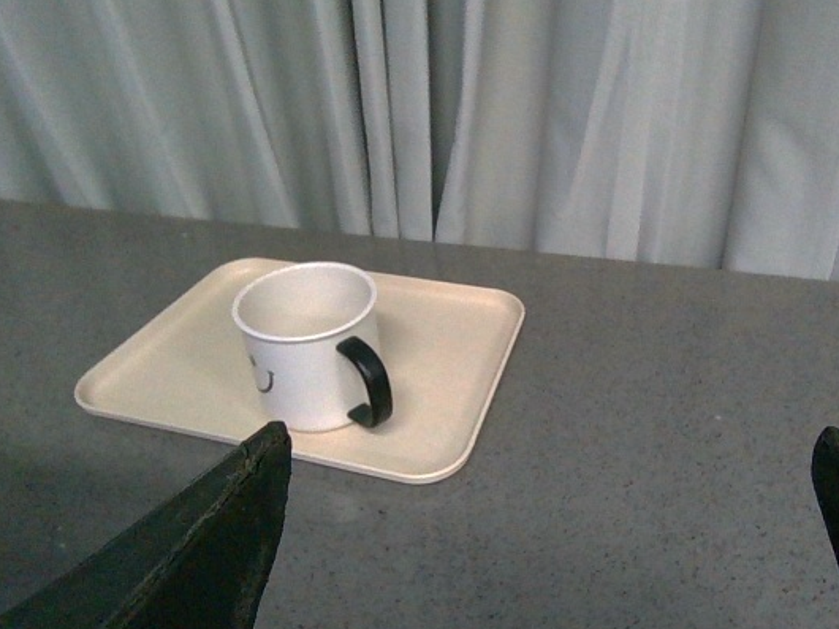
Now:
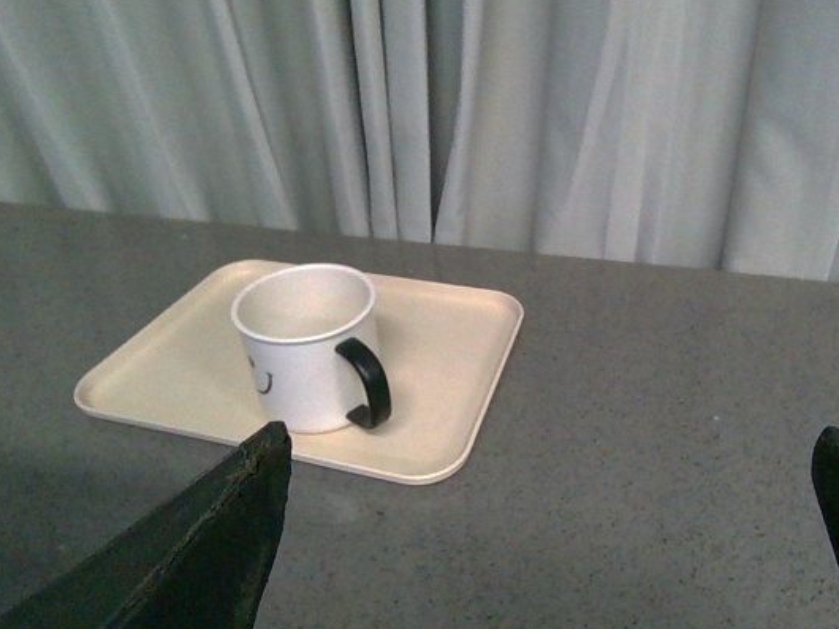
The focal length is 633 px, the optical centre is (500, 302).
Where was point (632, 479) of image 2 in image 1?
[633, 478]
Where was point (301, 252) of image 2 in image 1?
[302, 250]
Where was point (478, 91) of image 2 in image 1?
[480, 89]
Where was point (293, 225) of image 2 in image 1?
[294, 223]
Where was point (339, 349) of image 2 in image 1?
[340, 348]
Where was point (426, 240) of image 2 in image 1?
[427, 238]
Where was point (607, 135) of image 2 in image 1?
[608, 134]
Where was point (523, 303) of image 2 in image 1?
[524, 302]
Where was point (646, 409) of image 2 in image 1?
[648, 408]
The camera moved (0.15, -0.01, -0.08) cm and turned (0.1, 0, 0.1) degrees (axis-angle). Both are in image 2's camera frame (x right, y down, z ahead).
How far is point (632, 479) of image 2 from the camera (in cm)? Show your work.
Match in image 1: (633, 478)
Lens distortion: small
Without the rotation = (633, 478) rotated by (-0.1, 0, -0.1) degrees = (633, 479)
Parallax in x = 633 − 632 = 1 px, too small to triangulate
Estimated depth ≈ 40.9 cm
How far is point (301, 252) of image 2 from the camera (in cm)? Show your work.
Match in image 1: (302, 250)
Lens distortion: small
Without the rotation = (302, 250) rotated by (-0.1, 0, -0.1) degrees = (302, 251)
Parallax in x = 302 − 301 = 1 px, too small to triangulate
Estimated depth ≈ 68.8 cm
